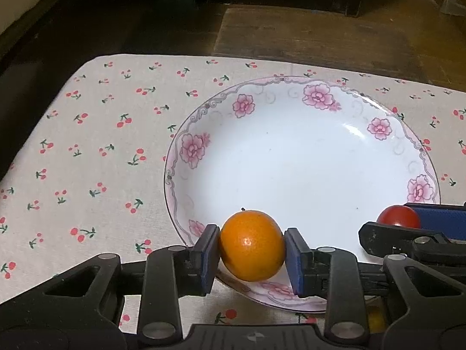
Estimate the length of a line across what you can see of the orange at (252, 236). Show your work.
Real size ≈ 3.3 cm
Edges: (252, 210), (252, 281)
Apparent size = 281 − 210 = 71 px
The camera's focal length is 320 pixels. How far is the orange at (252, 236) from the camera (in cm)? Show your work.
Depth = focal length × real size / apparent size = 320 × 3.3 / 71 = 14.9 cm
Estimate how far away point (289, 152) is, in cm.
24.6
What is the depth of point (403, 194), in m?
0.214
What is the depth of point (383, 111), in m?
0.241
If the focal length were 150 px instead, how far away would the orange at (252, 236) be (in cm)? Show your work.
Depth = focal length × real size / apparent size = 150 × 3.3 / 71 = 7.0 cm
